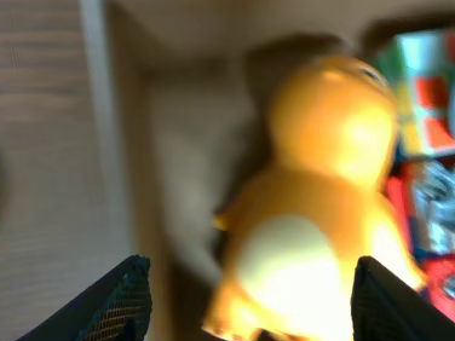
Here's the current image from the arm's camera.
Does a forward translation of 50 millimeters carry the gripper's fingertips past the point level with the colourful puzzle cube @ 418,62? Reply YES or NO.
NO
Assuming the yellow toy @ 307,219 stays put, should the colourful puzzle cube @ 418,62 be carried down or up in the picture to reach it?
down
Imagine someone sliding the yellow toy @ 307,219 over to the colourful puzzle cube @ 418,62. Right or left, in the image?
right
If we drive the gripper forward 40 millimeters, do the fingertips stop short of the point where they'd be even with the yellow toy @ 307,219? Reply YES or NO.
YES
